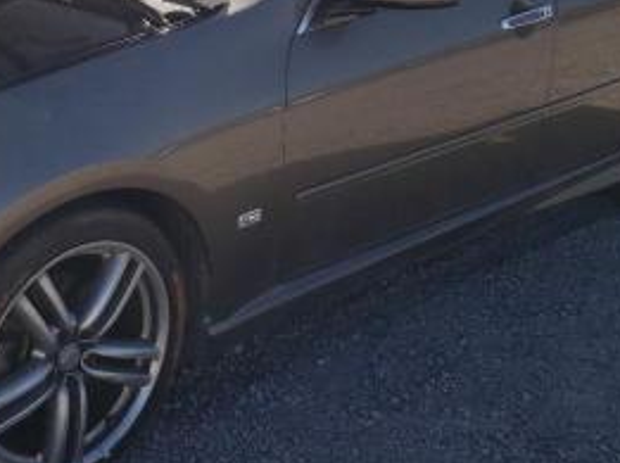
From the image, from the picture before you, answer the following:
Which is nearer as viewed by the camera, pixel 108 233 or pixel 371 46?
pixel 108 233

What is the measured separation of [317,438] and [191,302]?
0.55m

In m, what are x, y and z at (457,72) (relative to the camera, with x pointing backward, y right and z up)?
(-3.76, 0.46, 0.50)

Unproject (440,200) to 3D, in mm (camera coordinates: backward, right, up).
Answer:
(-3898, 418, 103)

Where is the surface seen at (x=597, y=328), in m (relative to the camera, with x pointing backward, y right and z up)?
(-4.20, 0.97, -0.33)

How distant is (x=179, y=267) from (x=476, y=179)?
1310 mm

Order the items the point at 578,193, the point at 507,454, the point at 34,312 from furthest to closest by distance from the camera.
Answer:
the point at 578,193, the point at 507,454, the point at 34,312

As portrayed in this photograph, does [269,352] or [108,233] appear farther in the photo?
[269,352]

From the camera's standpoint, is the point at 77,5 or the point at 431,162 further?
the point at 431,162

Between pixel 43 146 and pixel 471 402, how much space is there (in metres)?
1.63

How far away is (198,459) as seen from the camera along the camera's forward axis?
3246mm

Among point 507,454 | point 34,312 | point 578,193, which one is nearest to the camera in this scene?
point 34,312

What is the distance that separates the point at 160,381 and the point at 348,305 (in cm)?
109

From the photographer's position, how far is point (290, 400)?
140 inches

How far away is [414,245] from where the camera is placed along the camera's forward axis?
3.86m

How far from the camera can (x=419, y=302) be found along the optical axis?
4224mm

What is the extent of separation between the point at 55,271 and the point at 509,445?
1409 mm

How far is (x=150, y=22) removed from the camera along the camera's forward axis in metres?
3.03

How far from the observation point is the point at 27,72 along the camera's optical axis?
284cm

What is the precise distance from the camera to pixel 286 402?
11.6ft

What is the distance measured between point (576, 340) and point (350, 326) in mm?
758

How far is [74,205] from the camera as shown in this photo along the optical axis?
2.78 metres

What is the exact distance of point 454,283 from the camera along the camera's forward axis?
440cm
